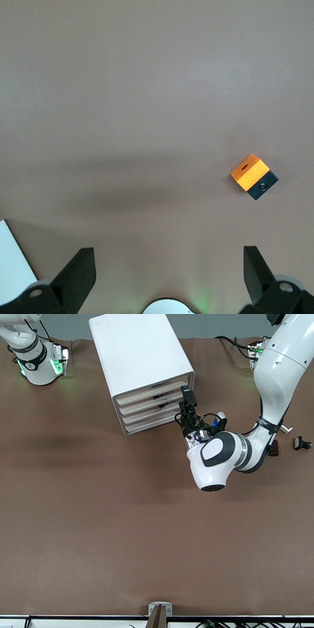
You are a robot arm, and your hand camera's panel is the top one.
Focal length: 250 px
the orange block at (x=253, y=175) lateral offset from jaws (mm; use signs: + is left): -164
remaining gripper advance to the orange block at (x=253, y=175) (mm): 394
